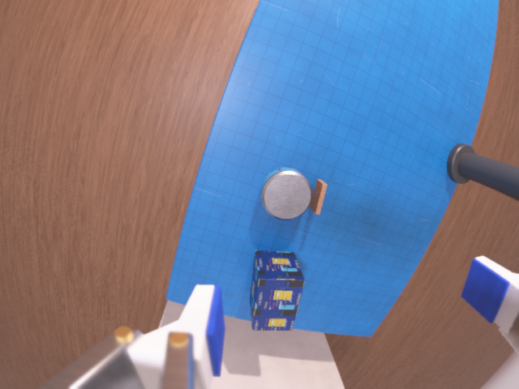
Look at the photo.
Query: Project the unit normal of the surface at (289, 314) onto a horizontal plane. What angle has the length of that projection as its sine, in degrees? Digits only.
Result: 0
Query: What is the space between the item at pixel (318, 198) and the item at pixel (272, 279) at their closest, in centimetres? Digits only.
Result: 9.5
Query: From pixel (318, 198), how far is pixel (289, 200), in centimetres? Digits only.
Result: 5.0
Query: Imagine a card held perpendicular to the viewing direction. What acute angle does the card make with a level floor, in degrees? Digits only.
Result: 18
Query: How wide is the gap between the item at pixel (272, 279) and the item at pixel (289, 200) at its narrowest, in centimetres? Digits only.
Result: 7.7
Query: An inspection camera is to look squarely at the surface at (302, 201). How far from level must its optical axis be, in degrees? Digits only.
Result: 90
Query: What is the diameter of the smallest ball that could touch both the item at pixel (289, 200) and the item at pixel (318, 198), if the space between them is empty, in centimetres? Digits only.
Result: 1.0
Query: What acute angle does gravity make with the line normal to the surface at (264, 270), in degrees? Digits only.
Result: 90
